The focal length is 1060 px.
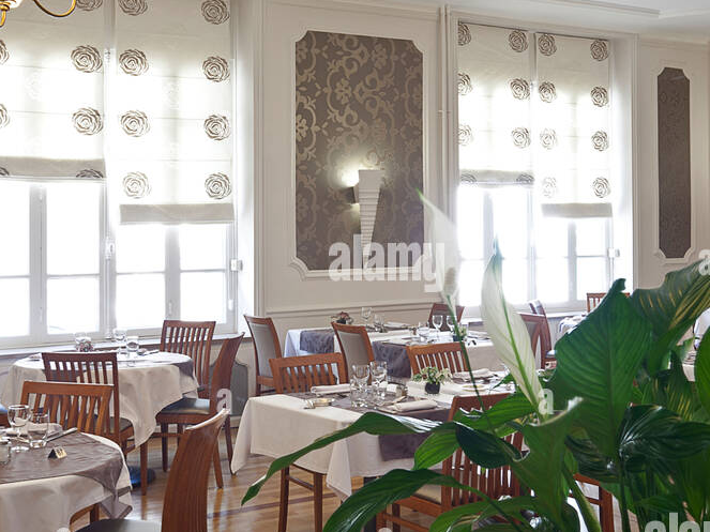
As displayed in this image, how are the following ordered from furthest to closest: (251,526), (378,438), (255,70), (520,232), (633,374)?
(520,232) > (255,70) > (251,526) > (378,438) > (633,374)

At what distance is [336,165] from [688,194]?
161 inches

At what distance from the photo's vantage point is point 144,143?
26.8 feet

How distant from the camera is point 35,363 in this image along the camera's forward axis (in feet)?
21.2

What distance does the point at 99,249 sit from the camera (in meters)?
8.11

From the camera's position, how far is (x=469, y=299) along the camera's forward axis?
386 inches

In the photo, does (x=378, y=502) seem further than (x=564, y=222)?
No

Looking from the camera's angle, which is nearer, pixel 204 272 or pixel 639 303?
pixel 639 303

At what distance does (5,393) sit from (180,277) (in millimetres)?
1985

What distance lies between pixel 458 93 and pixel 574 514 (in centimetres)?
871

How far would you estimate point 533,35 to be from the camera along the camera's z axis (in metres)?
10.0

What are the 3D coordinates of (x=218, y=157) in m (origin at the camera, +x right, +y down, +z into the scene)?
(-1.08, -0.86, 8.51)

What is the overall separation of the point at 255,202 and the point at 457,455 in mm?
4341

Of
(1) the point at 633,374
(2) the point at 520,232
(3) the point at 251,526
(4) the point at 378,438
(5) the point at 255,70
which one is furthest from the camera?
(2) the point at 520,232

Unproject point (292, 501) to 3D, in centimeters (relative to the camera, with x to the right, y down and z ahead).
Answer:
(-36, 139, 620)

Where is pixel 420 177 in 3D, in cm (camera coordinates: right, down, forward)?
(58, -78, 935)

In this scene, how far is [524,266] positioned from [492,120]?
4.72ft

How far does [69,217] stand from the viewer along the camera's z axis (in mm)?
7990

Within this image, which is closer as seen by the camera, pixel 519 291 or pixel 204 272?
pixel 204 272

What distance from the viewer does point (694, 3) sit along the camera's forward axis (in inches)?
371

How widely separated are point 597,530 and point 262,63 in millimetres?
7751

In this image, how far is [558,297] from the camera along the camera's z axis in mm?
10332

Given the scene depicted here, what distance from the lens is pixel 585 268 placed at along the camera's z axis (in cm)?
1052
